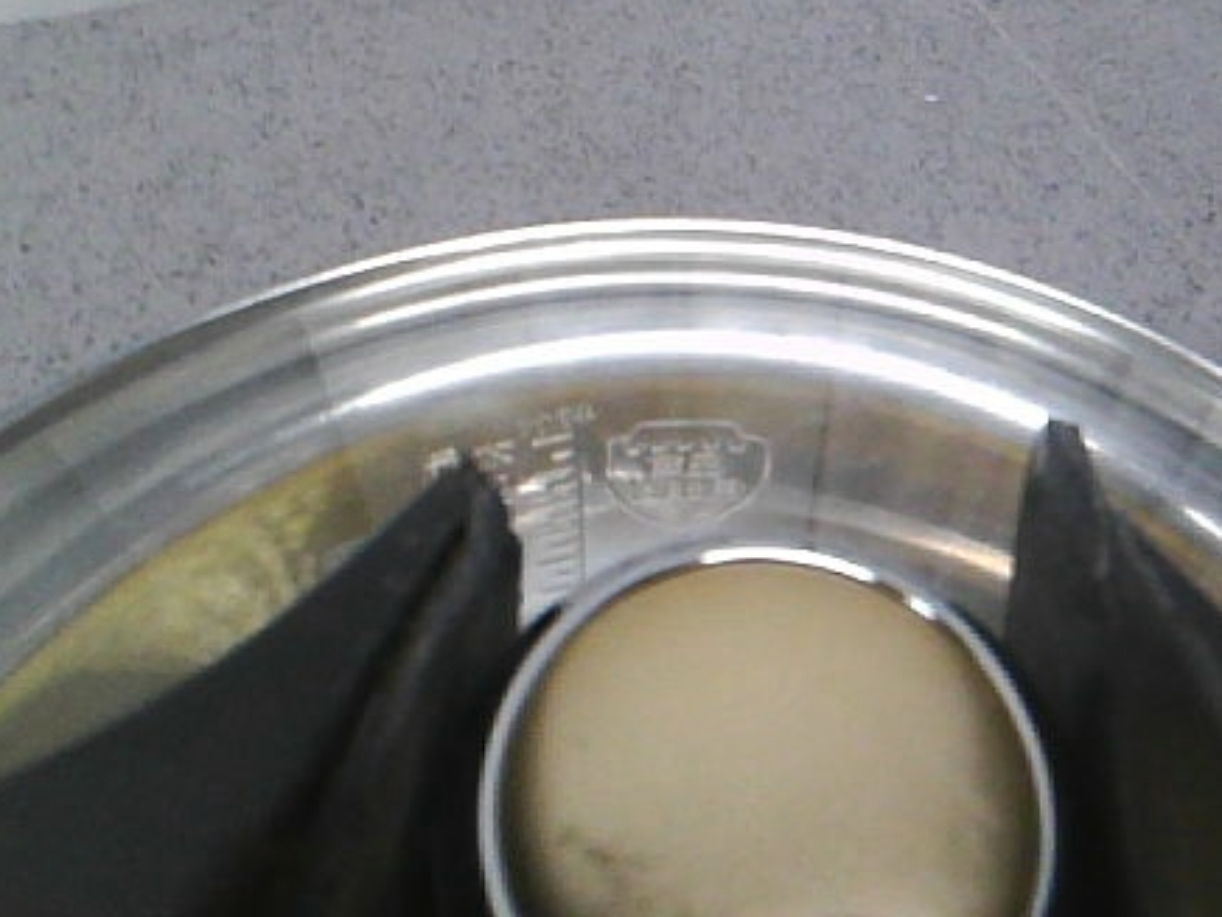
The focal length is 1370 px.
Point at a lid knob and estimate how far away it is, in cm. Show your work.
Pixel: (766, 786)
Opposite edges: (483, 776), (1049, 776)
Size in the image = 1049 - 483 = 566 px
True size: about 4.0 cm
Depth = focal length * true size / size in the image = 1370 * 4.0 / 566 = 9.7 cm
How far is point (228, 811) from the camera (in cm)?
7.1
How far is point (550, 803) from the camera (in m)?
0.096
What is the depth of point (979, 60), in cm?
49.8
